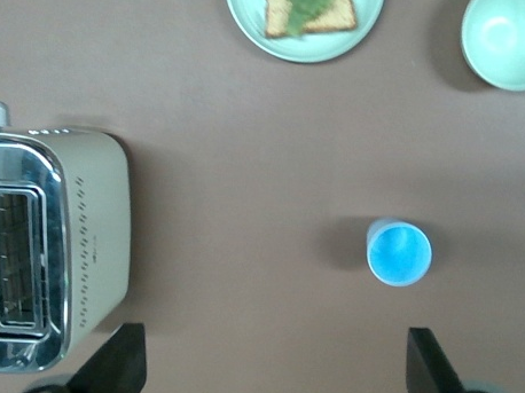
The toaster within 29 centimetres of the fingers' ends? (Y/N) N
